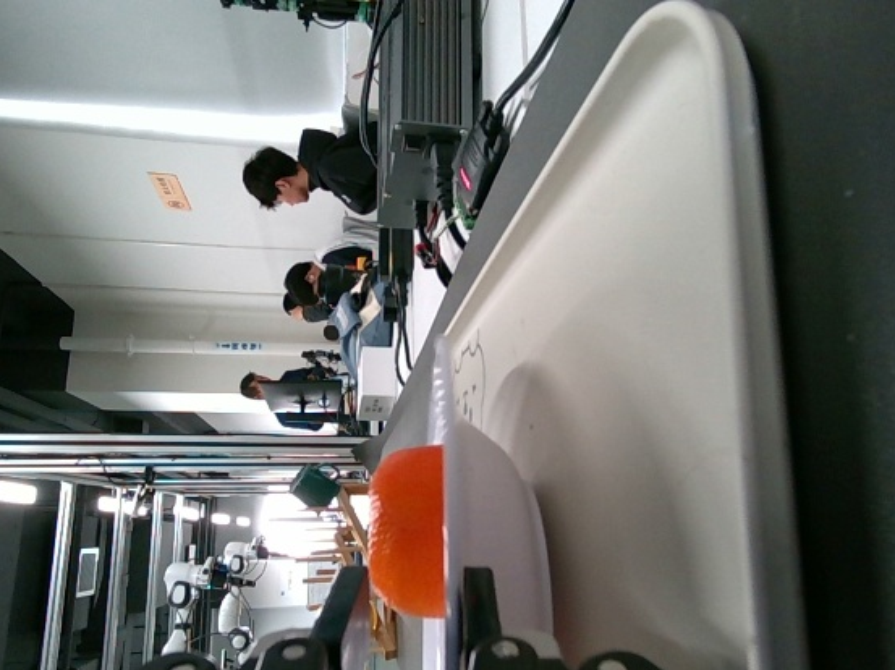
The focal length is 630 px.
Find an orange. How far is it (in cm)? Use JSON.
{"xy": [407, 489], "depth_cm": 22.2}
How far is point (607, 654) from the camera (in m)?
0.11
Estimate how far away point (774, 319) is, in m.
0.12
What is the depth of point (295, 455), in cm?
145.2
